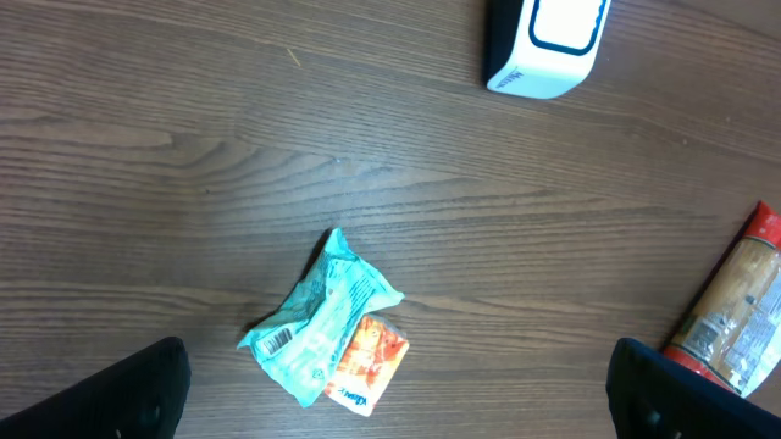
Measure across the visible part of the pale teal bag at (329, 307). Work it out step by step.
Actual size ~ 12.2 cm
Edge pixels: (270, 377), (367, 264)
Apparent size = sqrt((367 - 270)**2 + (377 - 264)**2) = 149 px
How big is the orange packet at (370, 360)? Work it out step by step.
Actual size ~ 8.1 cm
Edge pixels: (346, 406), (390, 323)
Apparent size = sqrt((390 - 346)**2 + (406 - 323)**2) = 94 px
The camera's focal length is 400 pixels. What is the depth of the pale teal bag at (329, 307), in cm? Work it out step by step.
Distance from the camera = focal length * actual size / apparent size = 400 * 12.2 / 149 = 32.8 cm
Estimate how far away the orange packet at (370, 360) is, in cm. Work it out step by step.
Distance from the camera = focal length * actual size / apparent size = 400 * 8.1 / 94 = 34.5 cm
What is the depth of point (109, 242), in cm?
30.3
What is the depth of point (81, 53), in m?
0.30
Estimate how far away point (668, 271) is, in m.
0.49
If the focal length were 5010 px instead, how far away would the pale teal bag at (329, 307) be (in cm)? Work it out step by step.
Distance from the camera = focal length * actual size / apparent size = 5010 * 12.2 / 149 = 410.2 cm
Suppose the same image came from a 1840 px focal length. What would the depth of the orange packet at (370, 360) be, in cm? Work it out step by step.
Distance from the camera = focal length * actual size / apparent size = 1840 * 8.1 / 94 = 158.6 cm
